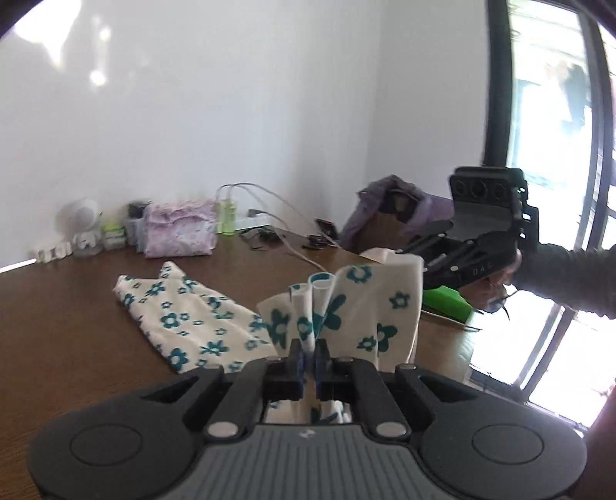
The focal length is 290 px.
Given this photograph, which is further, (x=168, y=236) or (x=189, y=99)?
(x=189, y=99)

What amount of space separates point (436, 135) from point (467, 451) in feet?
4.78

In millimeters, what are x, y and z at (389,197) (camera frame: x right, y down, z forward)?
(323, -327, 1079)

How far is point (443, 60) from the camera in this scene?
39.42 inches

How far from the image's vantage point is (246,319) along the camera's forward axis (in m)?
0.35

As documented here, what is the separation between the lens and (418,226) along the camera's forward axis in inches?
38.14

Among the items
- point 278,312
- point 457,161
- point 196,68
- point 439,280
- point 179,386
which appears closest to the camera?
point 179,386

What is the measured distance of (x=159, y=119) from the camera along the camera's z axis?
0.60 metres

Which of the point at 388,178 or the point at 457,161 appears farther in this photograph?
the point at 457,161

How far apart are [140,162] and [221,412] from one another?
76.3 centimetres

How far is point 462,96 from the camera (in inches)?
40.23

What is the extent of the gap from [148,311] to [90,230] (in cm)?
40.5

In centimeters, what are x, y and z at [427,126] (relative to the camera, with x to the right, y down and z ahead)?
(58.3, -74.6, 117.3)

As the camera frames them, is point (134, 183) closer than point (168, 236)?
No

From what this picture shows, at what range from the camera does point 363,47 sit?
105.9cm

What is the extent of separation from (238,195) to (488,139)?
1139 mm

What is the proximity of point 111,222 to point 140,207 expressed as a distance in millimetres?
100

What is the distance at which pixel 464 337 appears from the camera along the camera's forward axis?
413 millimetres

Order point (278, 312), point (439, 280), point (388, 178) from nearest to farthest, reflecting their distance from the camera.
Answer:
point (278, 312)
point (439, 280)
point (388, 178)

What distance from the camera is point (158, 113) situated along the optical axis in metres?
0.59

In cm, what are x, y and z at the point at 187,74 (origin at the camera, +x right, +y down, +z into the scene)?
(-33.3, -56.9, 59.5)

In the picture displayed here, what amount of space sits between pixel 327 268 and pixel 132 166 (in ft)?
1.85

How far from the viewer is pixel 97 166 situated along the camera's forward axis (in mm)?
523
